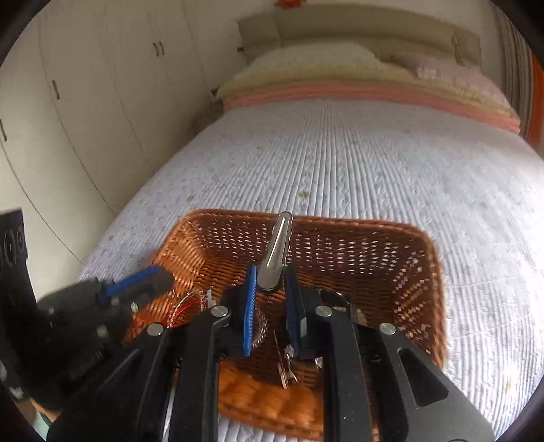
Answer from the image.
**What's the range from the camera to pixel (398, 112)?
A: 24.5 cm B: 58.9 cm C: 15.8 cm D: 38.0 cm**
B

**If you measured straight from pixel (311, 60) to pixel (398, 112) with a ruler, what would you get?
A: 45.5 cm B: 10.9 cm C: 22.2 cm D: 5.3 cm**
A

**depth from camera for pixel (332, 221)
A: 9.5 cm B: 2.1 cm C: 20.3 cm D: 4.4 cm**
C

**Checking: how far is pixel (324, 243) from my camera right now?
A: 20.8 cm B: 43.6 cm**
A

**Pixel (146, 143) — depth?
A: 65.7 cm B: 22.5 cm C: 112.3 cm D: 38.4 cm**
C

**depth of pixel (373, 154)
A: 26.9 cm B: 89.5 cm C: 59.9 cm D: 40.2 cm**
D

